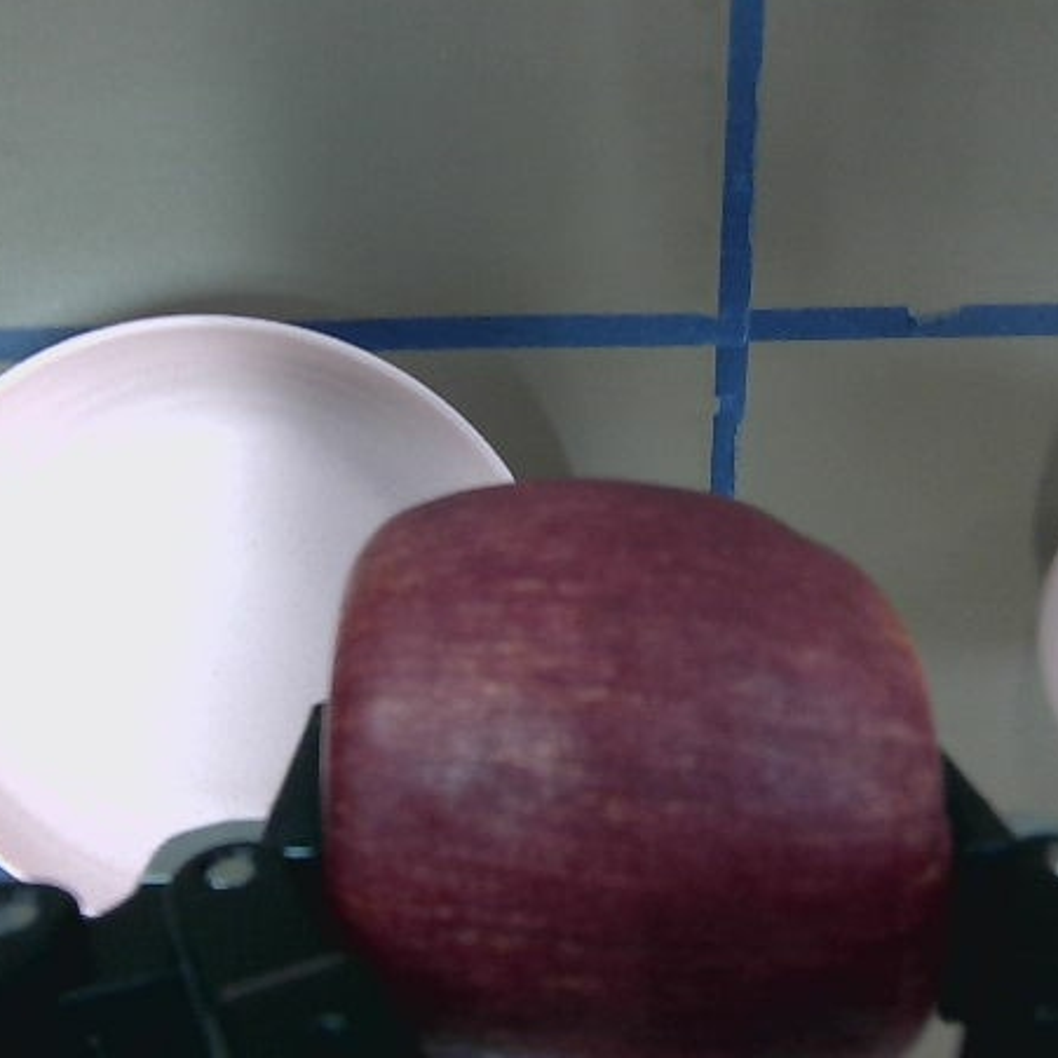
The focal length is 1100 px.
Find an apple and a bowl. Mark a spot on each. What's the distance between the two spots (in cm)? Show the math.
Apple: pixel (636, 817), depth: about 10.7 cm
Bowl: pixel (125, 536), depth: about 33.3 cm
Offset across the image: about 13.4 cm
Depth offset = 33.3 - 10.7 = 22.6 cm
Total distance = sqrt(offset across the image^2 + depth offset^2) = sqrt(13.4^2 + 22.6^2) = 26.3 cm
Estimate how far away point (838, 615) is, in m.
0.124
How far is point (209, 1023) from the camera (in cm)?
8.3
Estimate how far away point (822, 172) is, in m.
0.325
